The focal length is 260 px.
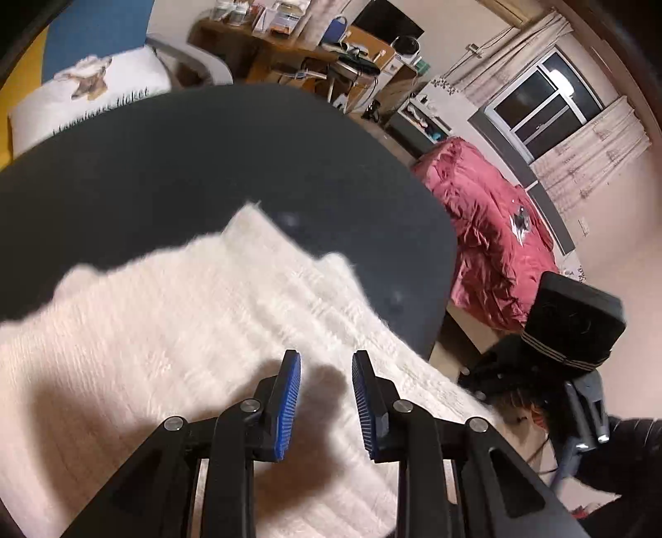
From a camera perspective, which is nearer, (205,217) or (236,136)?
(205,217)

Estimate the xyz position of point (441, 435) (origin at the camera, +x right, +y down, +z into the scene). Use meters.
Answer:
(0.038, 0.048, 0.068)

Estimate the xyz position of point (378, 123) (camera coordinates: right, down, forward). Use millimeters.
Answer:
(485, -1506, 1939)

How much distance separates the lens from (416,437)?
0.211ft

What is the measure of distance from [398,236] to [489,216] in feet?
2.08

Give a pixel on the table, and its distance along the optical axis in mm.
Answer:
[166,166], 205 mm

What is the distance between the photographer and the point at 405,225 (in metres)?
0.35

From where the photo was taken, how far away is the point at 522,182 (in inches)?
72.02

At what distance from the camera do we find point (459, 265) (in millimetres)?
850

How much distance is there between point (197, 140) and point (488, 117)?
2712 mm

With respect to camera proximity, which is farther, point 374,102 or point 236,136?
point 374,102

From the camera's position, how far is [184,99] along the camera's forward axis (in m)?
0.26

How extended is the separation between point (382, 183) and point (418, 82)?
2507mm

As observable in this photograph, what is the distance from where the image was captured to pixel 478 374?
0.18 meters

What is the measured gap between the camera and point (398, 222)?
1.130 feet

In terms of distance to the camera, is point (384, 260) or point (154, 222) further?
point (384, 260)

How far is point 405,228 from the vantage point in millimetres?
347

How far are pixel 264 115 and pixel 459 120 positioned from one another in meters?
2.45

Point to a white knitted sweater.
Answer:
(186, 331)
